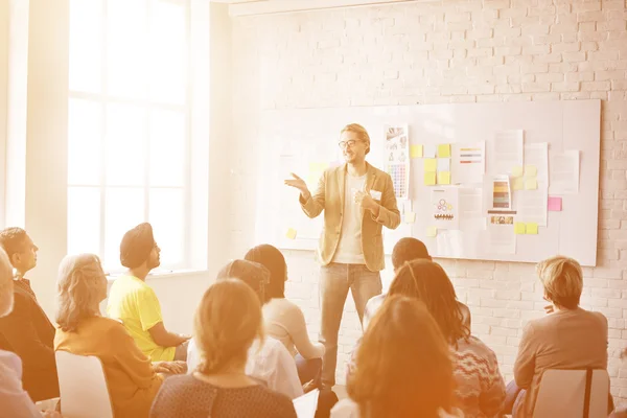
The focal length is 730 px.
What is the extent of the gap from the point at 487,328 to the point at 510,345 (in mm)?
210

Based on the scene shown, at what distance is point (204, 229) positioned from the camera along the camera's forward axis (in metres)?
6.62

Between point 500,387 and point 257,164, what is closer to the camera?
point 500,387

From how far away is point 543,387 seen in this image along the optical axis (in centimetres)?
295

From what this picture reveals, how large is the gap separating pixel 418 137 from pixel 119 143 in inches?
96.7

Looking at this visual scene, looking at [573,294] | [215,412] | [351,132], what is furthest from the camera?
[351,132]

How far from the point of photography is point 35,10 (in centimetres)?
501

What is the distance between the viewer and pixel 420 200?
19.4 feet

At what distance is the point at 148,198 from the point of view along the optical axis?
20.8 ft

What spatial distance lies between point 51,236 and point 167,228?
151cm

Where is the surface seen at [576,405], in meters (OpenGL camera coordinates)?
(1.06, -0.80, -2.96)

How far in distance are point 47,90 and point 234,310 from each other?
359 centimetres

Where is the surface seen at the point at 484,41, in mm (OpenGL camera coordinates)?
(1326, 1302, -5680)

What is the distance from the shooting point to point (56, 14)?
515cm

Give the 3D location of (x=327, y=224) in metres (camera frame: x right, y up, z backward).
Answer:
(0.10, -0.11, -5.18)

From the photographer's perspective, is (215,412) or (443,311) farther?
(443,311)

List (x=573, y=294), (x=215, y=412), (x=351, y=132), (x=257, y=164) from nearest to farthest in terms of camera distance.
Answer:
(x=215, y=412) < (x=573, y=294) < (x=351, y=132) < (x=257, y=164)

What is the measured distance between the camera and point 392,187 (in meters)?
5.13

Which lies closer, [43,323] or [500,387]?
[500,387]

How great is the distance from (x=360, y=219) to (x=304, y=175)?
147cm

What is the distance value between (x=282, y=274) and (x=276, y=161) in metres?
3.01

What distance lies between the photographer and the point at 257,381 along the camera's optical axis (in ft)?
6.86
